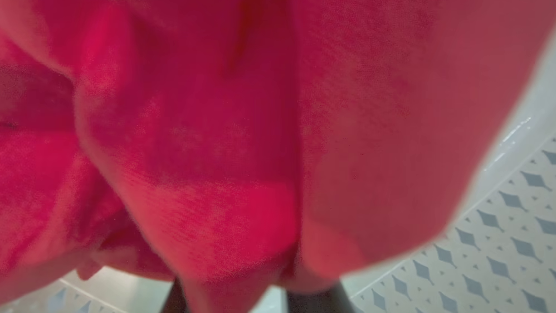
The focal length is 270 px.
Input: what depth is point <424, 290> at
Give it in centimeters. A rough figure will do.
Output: 15
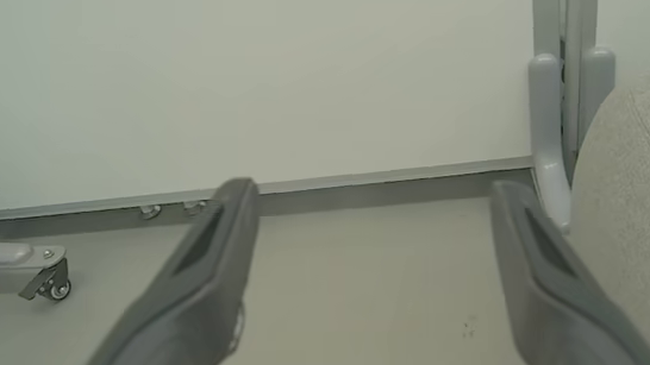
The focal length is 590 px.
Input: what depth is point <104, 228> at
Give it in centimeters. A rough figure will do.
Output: 108
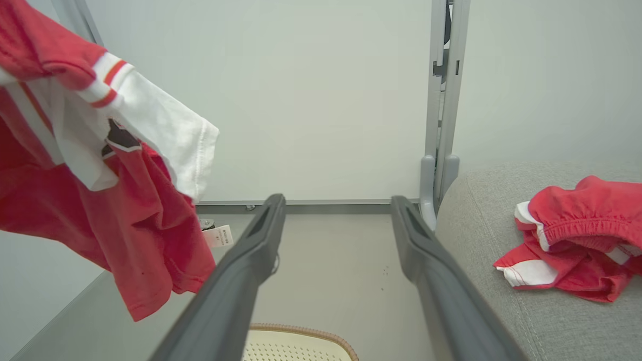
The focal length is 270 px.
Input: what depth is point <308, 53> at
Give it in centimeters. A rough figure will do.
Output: 71
